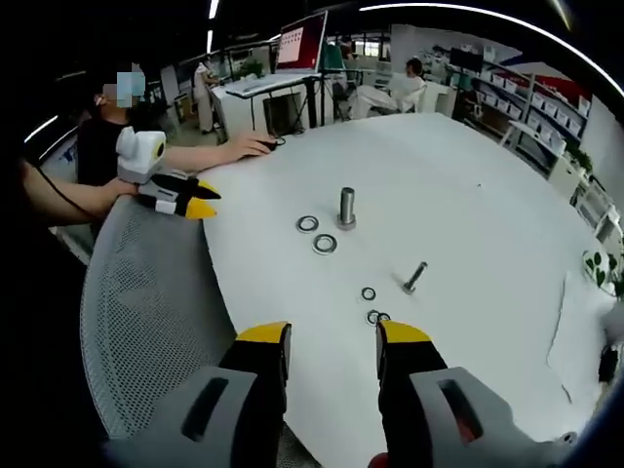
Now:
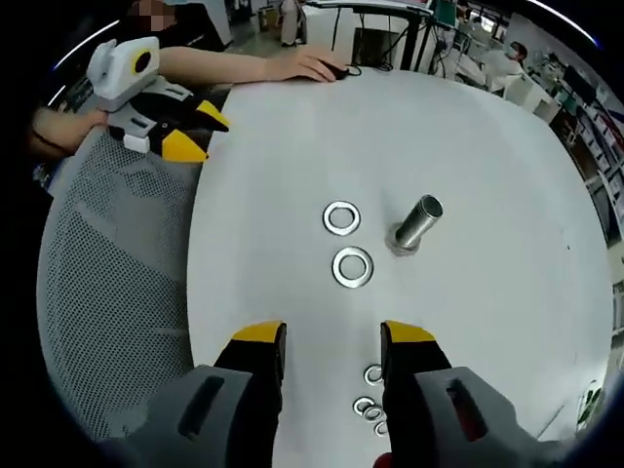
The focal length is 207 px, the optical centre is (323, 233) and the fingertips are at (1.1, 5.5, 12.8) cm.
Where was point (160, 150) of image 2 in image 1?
[184, 211]
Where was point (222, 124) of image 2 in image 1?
[217, 194]
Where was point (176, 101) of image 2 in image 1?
[182, 180]
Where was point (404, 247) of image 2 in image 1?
[347, 223]
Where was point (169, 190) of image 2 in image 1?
[185, 240]
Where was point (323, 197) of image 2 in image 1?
[292, 217]
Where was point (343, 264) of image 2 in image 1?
[318, 244]
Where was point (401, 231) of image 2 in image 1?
[341, 215]
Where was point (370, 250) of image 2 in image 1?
[330, 233]
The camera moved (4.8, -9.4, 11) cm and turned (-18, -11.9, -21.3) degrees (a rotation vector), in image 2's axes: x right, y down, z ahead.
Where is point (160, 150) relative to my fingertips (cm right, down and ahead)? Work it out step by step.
Match in image 1: (184, 211)
Lens distortion: too large to triangulate
Depth by eye ~ 14.0 cm
Right of the camera ~ -15.8 cm
Down from the camera ~ -8.0 cm
From the fingertips = (right, down, depth) - fingertips = (-15.8, -8.0, 14.0) - (1.1, 5.5, 12.8) = (-16.9, -13.5, 1.2) cm
Between the fingers? no
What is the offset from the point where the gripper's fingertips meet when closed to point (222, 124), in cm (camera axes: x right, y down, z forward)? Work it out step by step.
Match in image 1: (217, 194)
Lens distortion: too large to triangulate
Depth by eye ~ 18.6 cm
Right of the camera ~ -11.2 cm
Down from the camera ~ -12.1 cm
From the fingertips = (right, down, depth) - fingertips = (-11.2, -12.1, 18.6) - (1.1, 5.5, 12.8) = (-12.3, -17.6, 5.8) cm
Between the fingers? no
